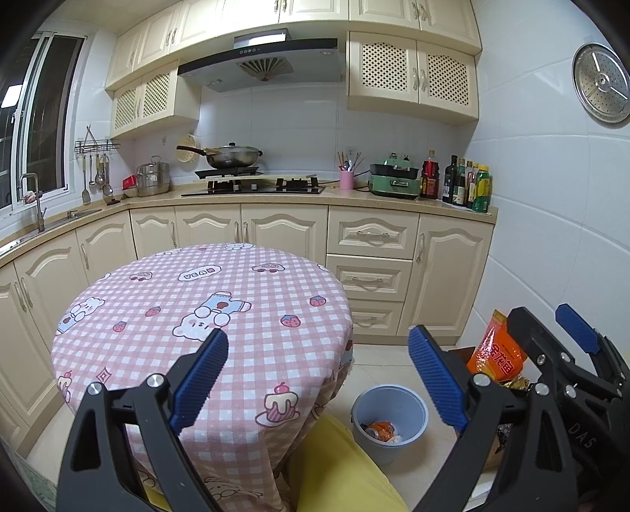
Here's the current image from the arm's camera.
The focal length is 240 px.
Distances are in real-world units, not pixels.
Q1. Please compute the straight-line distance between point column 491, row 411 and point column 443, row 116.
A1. approximately 1572 millimetres

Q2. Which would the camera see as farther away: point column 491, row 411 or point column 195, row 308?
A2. point column 195, row 308

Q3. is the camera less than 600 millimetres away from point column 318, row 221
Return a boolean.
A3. false

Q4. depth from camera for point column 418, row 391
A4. approximately 968 millimetres

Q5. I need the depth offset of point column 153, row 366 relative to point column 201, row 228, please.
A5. approximately -906 millimetres

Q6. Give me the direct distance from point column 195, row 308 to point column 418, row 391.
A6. approximately 1065 millimetres

